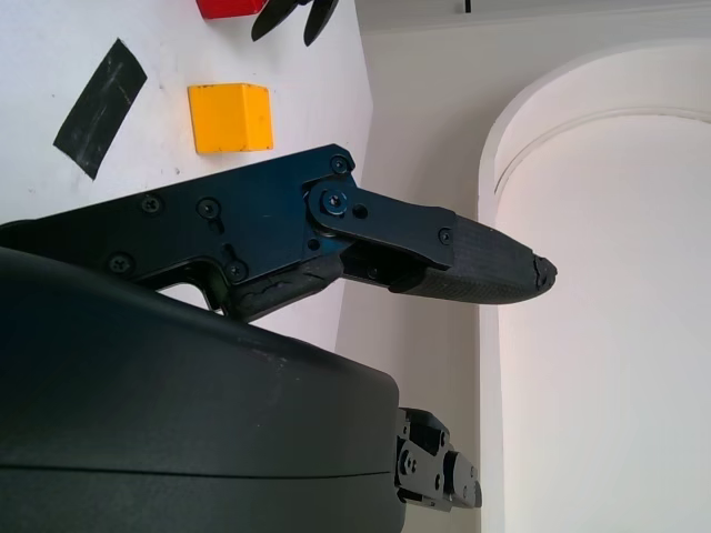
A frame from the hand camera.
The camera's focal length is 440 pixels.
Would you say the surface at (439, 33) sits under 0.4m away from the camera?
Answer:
No
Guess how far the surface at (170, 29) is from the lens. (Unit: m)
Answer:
0.290m
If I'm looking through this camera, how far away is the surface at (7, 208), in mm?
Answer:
187mm
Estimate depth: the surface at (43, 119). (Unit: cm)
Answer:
20.3cm
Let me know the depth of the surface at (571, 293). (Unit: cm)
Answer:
62.3cm
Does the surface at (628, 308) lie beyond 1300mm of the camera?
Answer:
No
